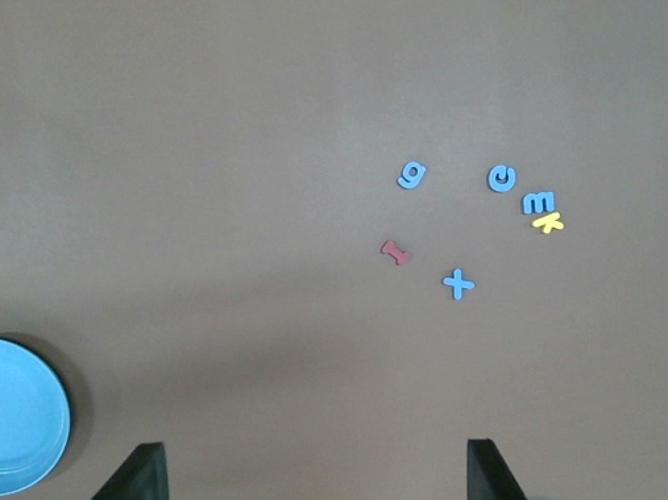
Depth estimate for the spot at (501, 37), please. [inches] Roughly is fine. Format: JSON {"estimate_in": 23}
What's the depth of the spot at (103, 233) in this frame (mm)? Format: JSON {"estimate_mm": 625}
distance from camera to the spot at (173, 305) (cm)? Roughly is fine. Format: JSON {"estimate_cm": 63}
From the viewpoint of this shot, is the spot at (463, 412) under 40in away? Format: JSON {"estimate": true}
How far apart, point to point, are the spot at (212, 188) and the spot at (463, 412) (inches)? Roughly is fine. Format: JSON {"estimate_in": 16}
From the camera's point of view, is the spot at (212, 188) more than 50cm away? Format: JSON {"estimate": true}
